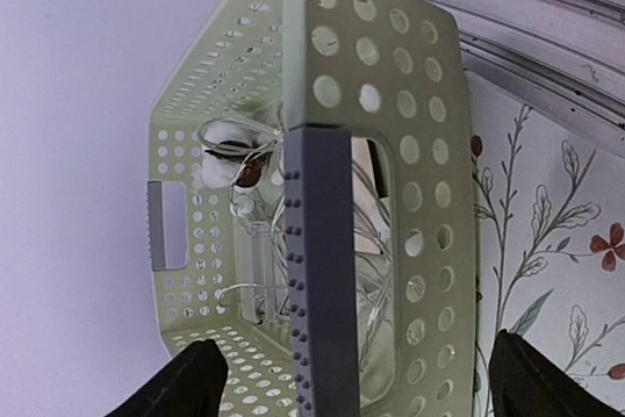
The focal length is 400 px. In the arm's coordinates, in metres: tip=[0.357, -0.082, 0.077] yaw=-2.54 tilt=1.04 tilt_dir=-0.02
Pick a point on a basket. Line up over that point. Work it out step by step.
Basket: at (359, 57)
Where the gripper would land: (354, 362)
Error right in the image ≈ -0.004 m
Error up in the image ≈ 0.082 m
Image right, in the arm's axes = (cos(yaw), sin(yaw)) = (cos(-2.54), sin(-2.54)) = (-0.824, -0.566)
Image up, in the arm's axes = (-sin(yaw), cos(yaw)) = (0.566, -0.824)
Move = error right * image right + error up * image up = -0.004 * (-0.824, -0.566) + 0.082 * (0.566, -0.824) = (0.050, -0.065) m
New position = tip + move = (0.357, -0.082) + (0.050, -0.065) = (0.407, -0.147) m
Distance to move = sqrt(0.050^2 + (-0.065)^2) = 0.082 m
Already lined up (within 0.02 m)? 0.082 >= 0.02, so no
